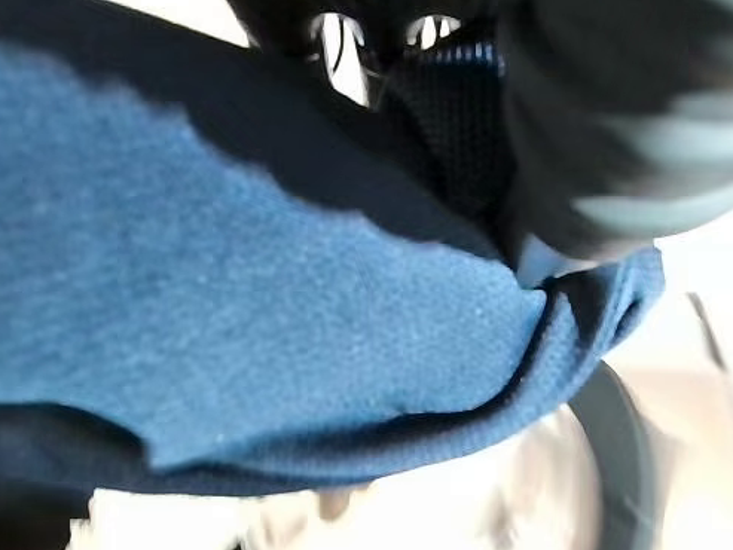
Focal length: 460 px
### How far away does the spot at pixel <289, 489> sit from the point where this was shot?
8.1 centimeters

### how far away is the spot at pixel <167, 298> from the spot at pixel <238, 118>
2.8 centimeters

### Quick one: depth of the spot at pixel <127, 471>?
7.5 centimeters

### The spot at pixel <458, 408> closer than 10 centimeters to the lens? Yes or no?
yes

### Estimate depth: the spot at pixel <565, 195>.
6.9 centimeters

